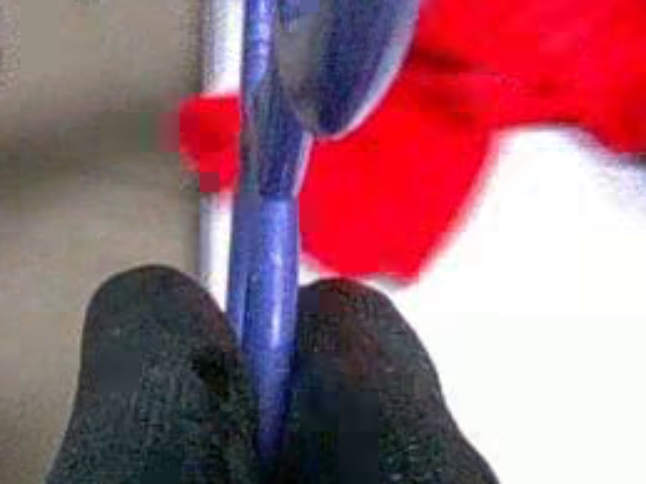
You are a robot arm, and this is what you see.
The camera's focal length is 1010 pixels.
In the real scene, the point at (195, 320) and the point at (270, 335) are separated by 0.6 centimetres, point to point.
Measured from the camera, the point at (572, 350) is 33.1 centimetres away.
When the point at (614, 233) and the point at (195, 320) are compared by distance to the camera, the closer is the point at (195, 320).
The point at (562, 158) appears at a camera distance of 37.5 centimetres.
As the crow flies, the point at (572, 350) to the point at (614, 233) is 5.5 centimetres.
